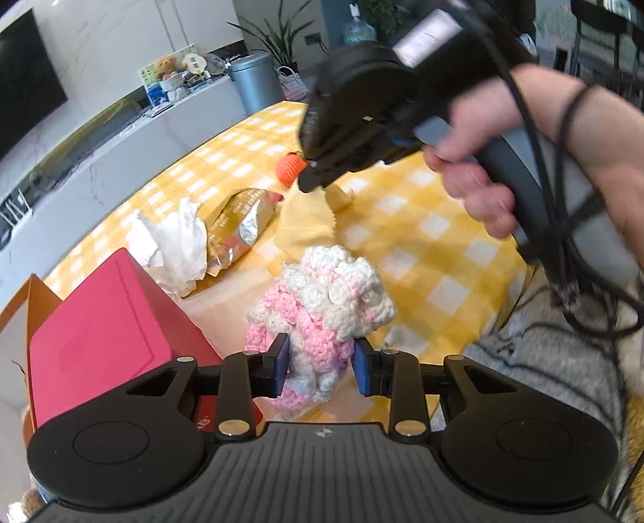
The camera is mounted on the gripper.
[INFO] farther from camera (the spot at 210,128 vs the red box at 105,334): The spot at 210,128
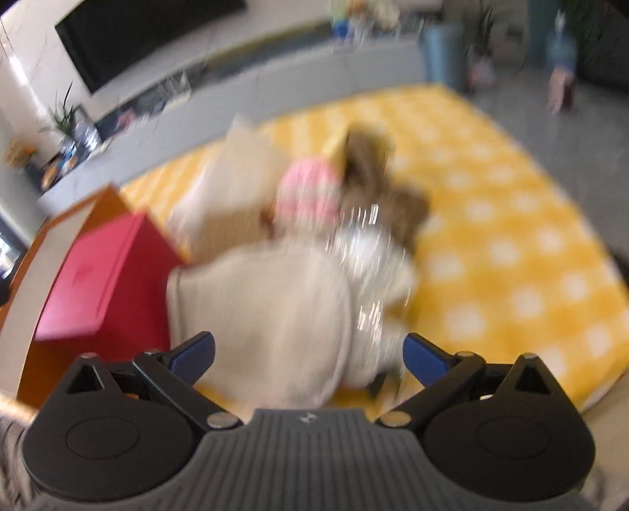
[INFO] farther from camera (the spot at 90,223 vs the spot at 262,258): The spot at 90,223
